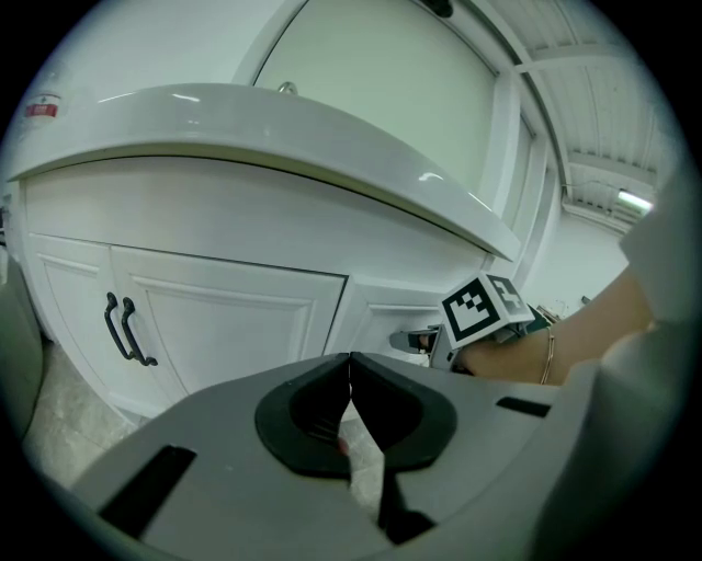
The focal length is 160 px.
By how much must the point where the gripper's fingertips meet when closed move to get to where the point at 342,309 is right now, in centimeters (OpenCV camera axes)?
(-1.6, -1.3, 9.6)

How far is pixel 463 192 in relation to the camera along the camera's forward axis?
148 mm

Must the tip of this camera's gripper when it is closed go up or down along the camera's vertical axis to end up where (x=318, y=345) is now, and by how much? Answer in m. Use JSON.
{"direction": "down", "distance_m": 0.044}

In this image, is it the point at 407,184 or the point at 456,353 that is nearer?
the point at 407,184

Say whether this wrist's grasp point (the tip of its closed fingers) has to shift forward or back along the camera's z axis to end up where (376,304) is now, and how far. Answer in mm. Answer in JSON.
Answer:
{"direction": "forward", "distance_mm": 109}

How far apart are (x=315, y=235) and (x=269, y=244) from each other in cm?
4.6

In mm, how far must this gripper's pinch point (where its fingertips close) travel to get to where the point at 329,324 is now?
111

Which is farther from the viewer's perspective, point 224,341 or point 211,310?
point 224,341

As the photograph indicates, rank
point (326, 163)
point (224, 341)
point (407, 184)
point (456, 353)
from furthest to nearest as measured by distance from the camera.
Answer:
point (224, 341) > point (456, 353) > point (407, 184) > point (326, 163)

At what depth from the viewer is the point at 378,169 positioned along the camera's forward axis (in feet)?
0.371

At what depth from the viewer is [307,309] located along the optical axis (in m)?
0.194

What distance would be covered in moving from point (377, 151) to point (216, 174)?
0.135 metres

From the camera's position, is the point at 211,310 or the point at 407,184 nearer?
the point at 407,184

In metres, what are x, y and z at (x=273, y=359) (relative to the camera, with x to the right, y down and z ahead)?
(-0.109, 0.120, 0.213)

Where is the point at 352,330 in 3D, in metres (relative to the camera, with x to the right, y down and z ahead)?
(0.005, 0.075, 0.227)

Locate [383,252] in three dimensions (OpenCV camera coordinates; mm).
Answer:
(40, -30, 193)

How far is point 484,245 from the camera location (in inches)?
8.91

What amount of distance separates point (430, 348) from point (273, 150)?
0.259 m

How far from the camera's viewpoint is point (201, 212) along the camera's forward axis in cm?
11.3

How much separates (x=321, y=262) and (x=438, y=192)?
0.450 ft

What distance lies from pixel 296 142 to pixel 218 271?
137 millimetres

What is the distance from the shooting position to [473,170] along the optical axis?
2.989ft

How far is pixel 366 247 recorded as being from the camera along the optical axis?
0.183 metres

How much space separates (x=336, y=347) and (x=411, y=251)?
17.2 centimetres

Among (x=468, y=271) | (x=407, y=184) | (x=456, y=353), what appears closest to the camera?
(x=407, y=184)

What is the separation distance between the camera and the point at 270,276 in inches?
6.36

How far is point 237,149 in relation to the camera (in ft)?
0.271
